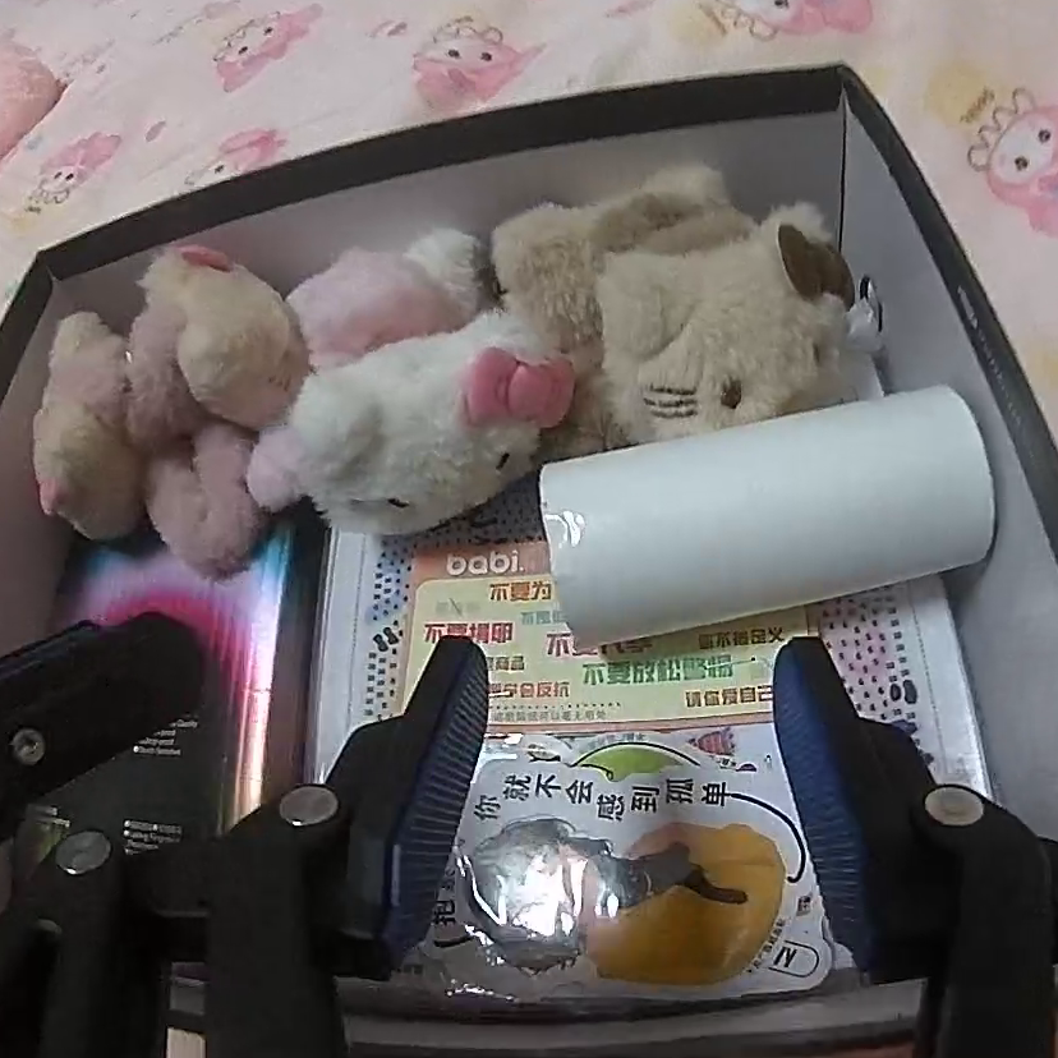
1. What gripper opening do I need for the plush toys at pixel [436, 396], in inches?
1.9 inches.
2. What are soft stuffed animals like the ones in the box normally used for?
Cuddling, play or decoration
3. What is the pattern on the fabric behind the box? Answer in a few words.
Pink cartoon characters
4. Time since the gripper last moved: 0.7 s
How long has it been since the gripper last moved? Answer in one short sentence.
The gripper last moved 0.7 s ago.
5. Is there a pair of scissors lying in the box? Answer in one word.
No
